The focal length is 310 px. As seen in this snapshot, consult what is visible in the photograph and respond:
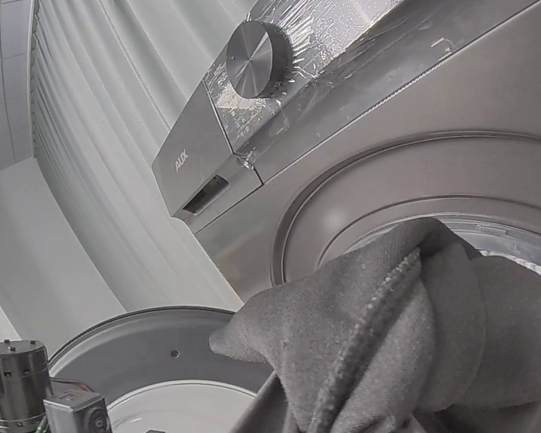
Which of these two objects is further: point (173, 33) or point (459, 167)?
point (173, 33)

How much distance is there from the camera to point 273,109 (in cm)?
23.4

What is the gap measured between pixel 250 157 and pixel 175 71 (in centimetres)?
97.7

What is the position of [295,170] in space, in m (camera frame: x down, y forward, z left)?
(-0.040, 0.263, -0.021)

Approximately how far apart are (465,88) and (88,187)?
2739 millimetres

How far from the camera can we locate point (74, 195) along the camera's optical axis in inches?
111.86

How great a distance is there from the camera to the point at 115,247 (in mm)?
2590

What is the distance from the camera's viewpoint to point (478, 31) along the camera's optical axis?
12.4cm

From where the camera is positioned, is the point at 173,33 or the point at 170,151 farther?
the point at 173,33

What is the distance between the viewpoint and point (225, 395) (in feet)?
1.15

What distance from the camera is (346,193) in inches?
9.95

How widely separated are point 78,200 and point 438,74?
3297 mm

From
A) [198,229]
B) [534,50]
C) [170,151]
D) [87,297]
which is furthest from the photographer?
[87,297]

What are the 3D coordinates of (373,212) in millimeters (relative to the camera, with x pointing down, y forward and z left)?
(-3, 247, -85)

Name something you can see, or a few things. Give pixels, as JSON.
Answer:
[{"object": "cloth", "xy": [413, 324]}]

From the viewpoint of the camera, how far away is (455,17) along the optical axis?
0.13m

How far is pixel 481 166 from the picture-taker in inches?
6.54

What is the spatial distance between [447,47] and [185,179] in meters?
0.32
